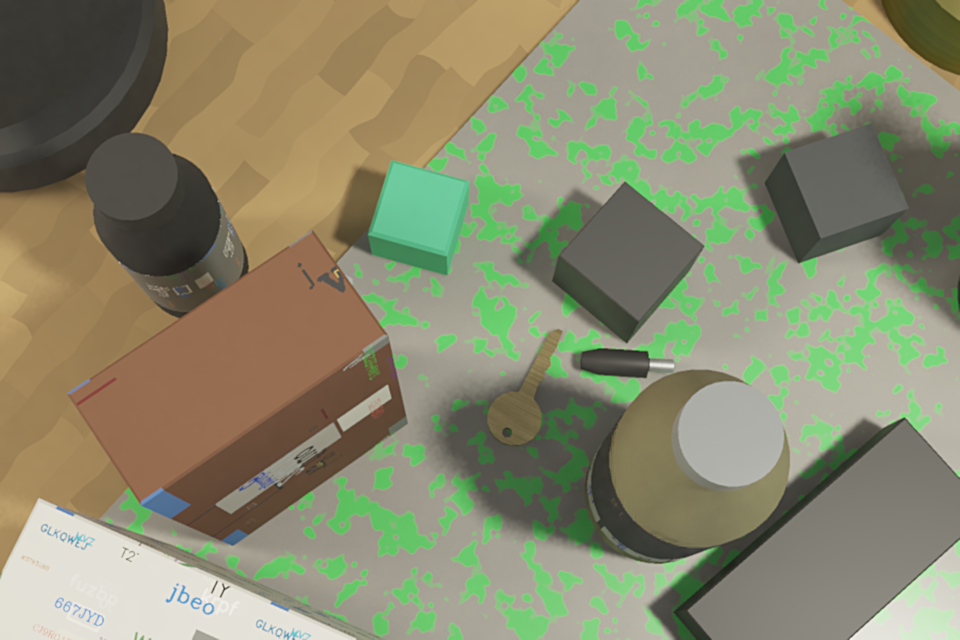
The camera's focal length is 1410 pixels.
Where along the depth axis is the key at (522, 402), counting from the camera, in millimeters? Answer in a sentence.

The depth is 553 mm.

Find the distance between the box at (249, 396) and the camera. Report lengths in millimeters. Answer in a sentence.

Its depth is about 390 mm.

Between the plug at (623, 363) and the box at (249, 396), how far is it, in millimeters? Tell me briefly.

Just about 200 mm.

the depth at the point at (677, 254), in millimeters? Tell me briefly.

About 530 mm.

